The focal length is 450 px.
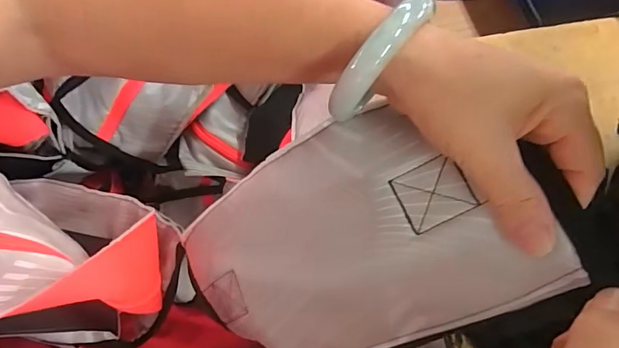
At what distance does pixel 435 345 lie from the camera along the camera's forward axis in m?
0.349

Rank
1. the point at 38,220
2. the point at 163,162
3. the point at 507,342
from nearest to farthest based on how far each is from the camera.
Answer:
the point at 507,342 < the point at 38,220 < the point at 163,162

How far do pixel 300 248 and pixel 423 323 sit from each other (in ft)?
0.274

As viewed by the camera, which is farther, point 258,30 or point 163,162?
point 163,162

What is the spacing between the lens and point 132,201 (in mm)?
406

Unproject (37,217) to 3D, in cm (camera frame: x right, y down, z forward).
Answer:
(-23.0, 3.7, 36.3)

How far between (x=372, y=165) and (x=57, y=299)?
0.241m

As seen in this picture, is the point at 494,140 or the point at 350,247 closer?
the point at 494,140

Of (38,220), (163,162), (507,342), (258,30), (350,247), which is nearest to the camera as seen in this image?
(258,30)

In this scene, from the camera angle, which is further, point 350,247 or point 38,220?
point 38,220

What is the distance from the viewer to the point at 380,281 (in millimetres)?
252

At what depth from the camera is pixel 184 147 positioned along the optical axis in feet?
1.624

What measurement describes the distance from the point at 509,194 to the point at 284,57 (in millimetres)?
131

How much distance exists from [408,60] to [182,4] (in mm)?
120

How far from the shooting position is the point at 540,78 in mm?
205

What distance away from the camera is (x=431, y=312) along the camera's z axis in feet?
0.798

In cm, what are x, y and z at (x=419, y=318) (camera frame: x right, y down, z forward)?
(6.0, 8.0, 24.6)

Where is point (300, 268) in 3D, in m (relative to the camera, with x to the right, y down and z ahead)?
(-0.006, 0.059, 0.278)

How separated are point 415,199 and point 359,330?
0.086 metres

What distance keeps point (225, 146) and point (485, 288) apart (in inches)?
12.72

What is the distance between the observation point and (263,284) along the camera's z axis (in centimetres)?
29.8

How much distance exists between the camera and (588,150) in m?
0.213

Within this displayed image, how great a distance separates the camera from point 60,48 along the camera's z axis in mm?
254
